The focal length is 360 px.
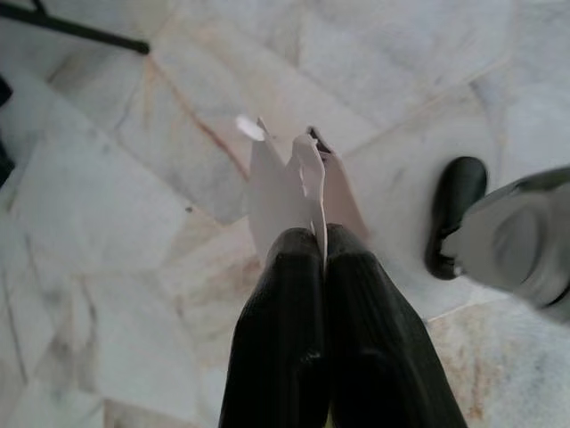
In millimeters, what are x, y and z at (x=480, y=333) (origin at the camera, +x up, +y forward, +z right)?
(-201, 589, 329)

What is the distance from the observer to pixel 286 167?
0.365 feet

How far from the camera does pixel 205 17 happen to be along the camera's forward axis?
67.8 centimetres

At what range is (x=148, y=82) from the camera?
2.423ft

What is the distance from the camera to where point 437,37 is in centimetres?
57.1

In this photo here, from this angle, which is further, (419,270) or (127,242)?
(127,242)

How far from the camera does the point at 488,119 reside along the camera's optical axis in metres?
0.564

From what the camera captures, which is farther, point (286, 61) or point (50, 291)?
point (50, 291)

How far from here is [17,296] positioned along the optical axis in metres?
0.884

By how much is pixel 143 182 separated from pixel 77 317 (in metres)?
0.374

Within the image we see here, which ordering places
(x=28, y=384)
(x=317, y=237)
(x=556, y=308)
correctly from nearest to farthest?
(x=317, y=237) → (x=556, y=308) → (x=28, y=384)

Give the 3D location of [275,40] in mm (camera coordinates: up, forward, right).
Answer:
(309, 642, -13)

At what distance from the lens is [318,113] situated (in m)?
0.632

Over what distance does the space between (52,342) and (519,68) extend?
1.118 metres

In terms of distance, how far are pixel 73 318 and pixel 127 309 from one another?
0.523 ft

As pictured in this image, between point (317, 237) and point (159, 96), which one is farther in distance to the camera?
point (159, 96)

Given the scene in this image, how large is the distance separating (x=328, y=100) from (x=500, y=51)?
0.912 feet

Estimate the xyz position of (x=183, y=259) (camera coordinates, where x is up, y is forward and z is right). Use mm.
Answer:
(-94, 737, -204)

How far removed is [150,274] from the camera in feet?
2.524

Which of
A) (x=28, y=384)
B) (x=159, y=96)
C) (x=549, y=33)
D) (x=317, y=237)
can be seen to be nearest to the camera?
(x=317, y=237)

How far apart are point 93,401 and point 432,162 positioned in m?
0.913

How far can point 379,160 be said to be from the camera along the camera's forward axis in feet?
2.010

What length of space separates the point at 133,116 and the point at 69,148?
202 mm
